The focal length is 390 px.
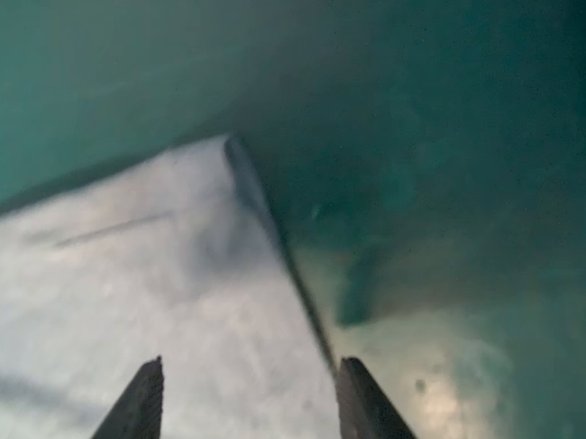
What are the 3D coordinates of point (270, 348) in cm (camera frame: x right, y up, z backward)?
(-0.7, -3.3, -11.4)

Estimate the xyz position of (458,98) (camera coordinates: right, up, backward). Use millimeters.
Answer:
(38, 27, -94)

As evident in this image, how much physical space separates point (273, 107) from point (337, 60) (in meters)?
0.019

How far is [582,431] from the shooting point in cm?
11.6

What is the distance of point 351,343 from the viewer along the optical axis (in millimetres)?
112

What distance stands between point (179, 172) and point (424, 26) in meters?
0.069

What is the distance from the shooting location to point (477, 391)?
11.4 centimetres

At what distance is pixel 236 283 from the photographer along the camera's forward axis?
109 millimetres

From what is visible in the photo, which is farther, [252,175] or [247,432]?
[247,432]

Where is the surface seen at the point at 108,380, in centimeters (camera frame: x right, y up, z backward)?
(-5.7, -4.6, -11.9)

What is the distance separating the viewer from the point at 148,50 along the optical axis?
92 millimetres

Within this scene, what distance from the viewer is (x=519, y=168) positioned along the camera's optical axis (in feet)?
0.320

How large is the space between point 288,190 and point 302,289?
2.6cm

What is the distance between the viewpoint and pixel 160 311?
112 mm

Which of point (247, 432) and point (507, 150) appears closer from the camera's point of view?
point (507, 150)

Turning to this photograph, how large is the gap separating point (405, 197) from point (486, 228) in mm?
20

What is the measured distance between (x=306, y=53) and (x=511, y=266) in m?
0.070

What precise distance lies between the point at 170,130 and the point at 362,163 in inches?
1.99

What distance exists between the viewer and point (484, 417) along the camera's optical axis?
11.6 cm

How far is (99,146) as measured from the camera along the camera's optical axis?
99mm
